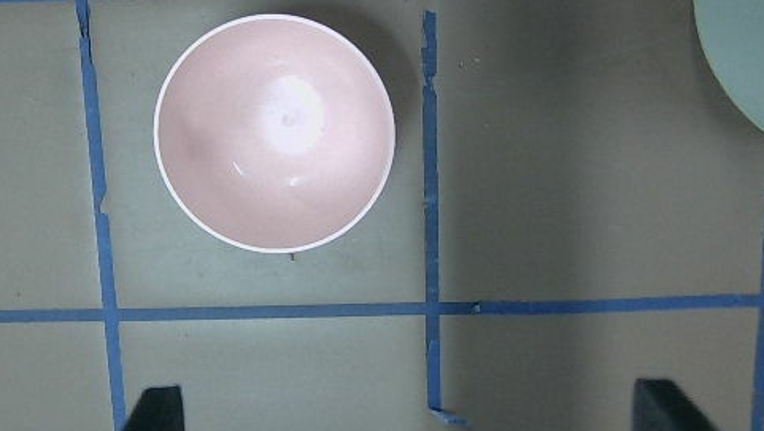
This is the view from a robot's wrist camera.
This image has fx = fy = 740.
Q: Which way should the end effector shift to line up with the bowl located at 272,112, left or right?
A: left
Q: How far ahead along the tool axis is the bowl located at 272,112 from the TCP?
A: 359 mm
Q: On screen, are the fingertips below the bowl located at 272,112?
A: yes
